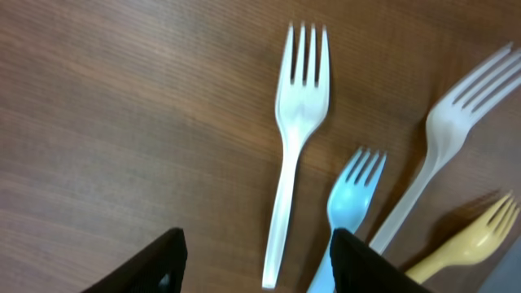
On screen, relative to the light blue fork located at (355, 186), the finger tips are lower.
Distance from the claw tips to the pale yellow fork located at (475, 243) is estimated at 15 centimeters.
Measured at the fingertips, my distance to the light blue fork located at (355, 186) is 9 centimeters.
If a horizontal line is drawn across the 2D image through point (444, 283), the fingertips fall above it.
